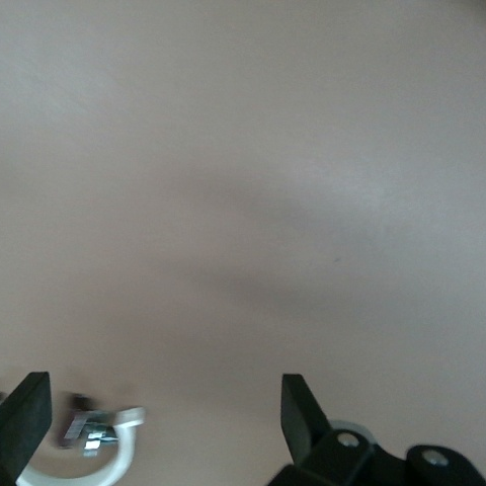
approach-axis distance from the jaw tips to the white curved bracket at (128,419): 29.8 centimetres.
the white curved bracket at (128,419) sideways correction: Left 6.6 centimetres.
